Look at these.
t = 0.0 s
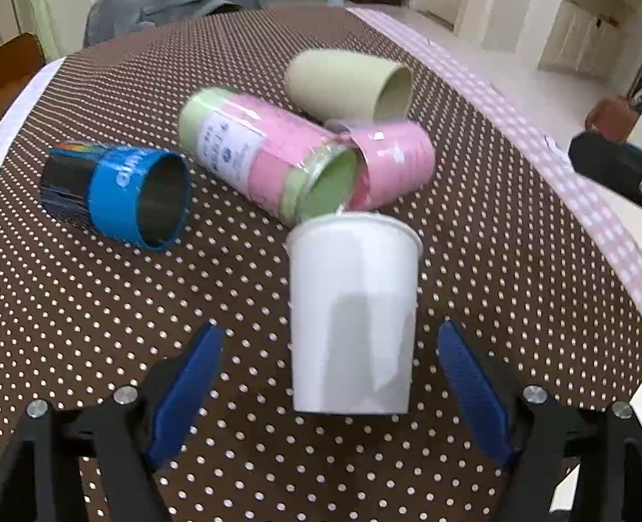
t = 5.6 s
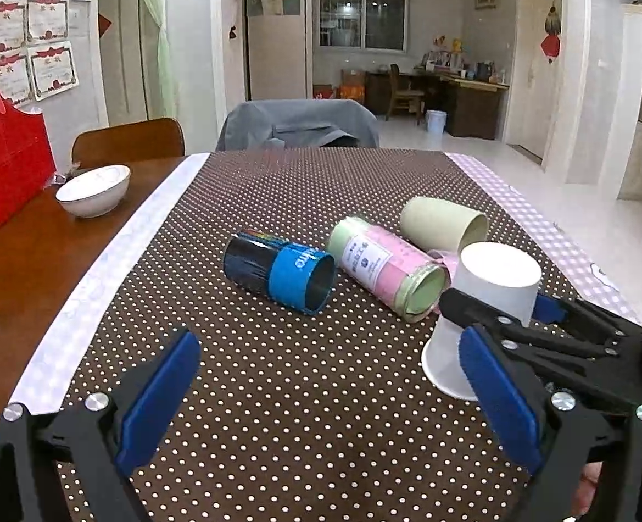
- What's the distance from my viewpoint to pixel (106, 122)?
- About 50.6 in.
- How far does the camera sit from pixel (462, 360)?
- 4.4 in from the camera.
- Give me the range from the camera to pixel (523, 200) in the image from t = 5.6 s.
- Close to 23.1 in.
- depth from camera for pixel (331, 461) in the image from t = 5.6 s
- Its depth is about 8.7 in.
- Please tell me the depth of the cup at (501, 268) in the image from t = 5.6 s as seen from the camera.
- Its depth is about 6.9 in.
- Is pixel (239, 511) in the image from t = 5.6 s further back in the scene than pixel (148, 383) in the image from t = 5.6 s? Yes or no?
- Yes
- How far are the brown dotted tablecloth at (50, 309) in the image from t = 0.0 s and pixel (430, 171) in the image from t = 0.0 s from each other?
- About 11.5 in.
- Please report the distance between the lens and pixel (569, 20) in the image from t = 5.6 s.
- Roughly 74.1 in.
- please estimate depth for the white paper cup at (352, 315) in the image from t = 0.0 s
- It's 5.5 in away.
